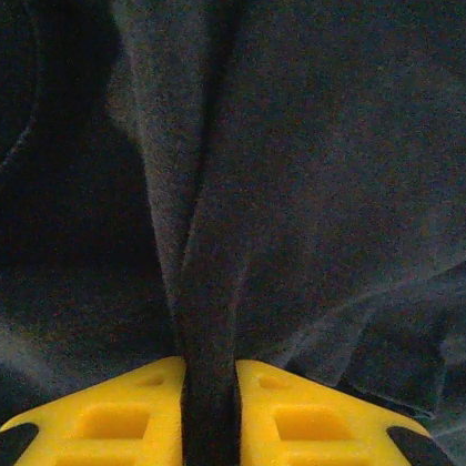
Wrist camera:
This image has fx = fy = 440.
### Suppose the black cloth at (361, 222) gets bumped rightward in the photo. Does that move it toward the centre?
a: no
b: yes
a

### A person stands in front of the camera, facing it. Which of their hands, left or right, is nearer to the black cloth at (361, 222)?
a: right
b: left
b

